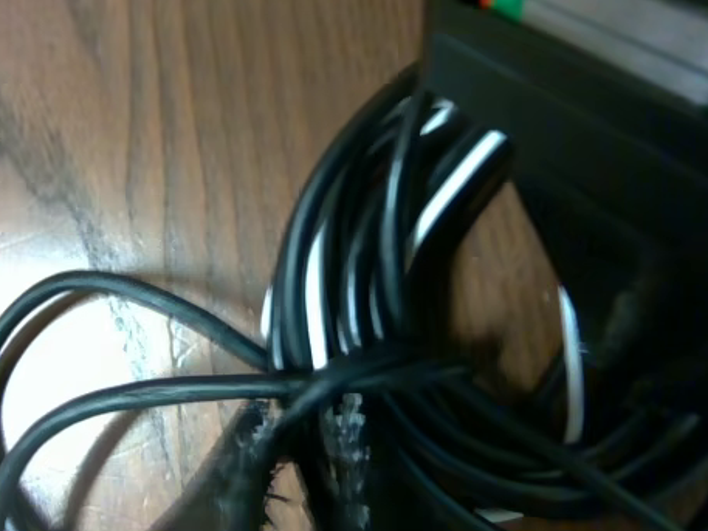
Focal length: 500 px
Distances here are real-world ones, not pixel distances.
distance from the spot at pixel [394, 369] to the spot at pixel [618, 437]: 5.5 cm.
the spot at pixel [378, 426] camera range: 11.8 cm.
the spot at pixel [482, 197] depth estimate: 13.3 cm.
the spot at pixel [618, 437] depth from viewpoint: 12.4 cm.
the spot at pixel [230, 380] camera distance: 11.9 cm.
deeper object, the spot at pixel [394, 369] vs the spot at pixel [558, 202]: The spot at pixel [394, 369].
